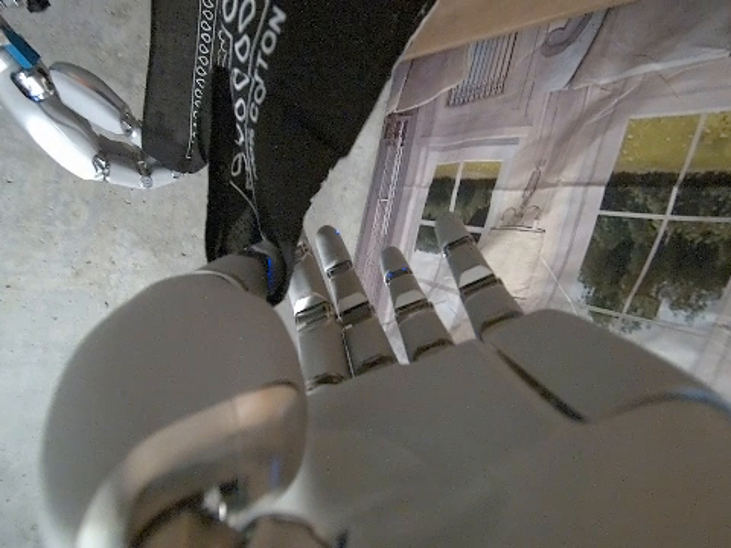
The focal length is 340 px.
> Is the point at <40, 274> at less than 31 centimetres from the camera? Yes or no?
No.
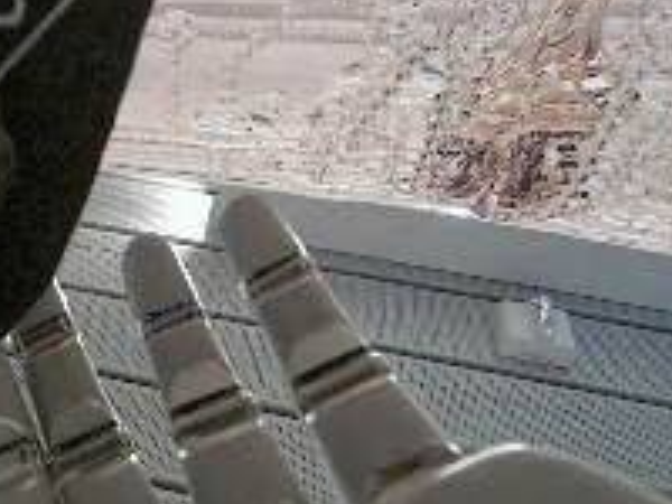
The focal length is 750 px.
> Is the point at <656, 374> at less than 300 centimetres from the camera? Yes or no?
Yes.
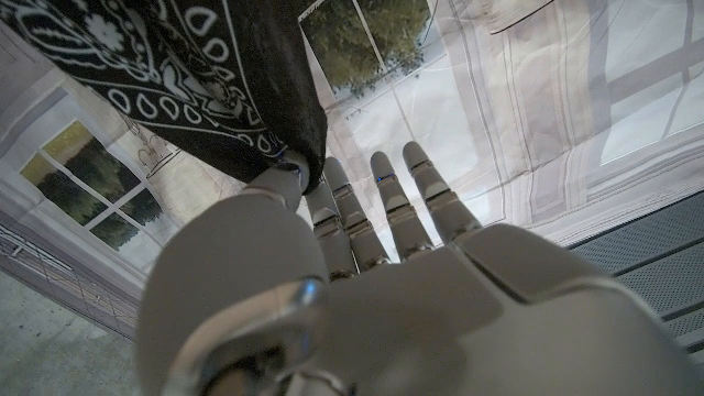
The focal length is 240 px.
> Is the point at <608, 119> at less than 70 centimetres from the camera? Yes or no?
Yes.
